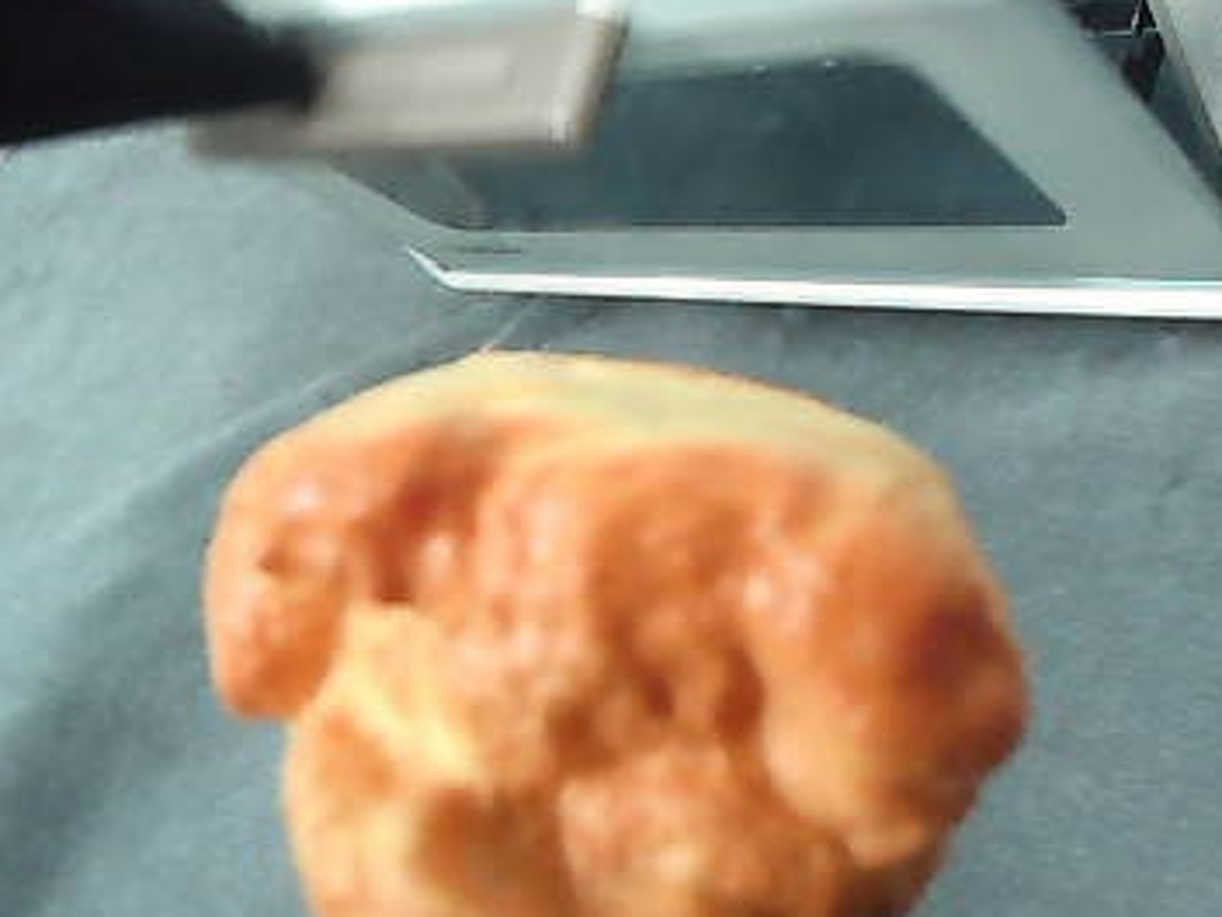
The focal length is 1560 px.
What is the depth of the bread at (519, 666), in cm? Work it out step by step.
True span ≈ 4.4 cm
Edges: (228, 495), (913, 898)
Span in the image = sqrt((913 - 228)^2 + (898 - 495)^2) = 795 px
Depth = focal length * true span / span in the image = 1560 * 4.4 / 795 = 8.6 cm
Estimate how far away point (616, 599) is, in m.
0.081
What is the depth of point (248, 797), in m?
0.520
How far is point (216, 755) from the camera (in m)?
0.541
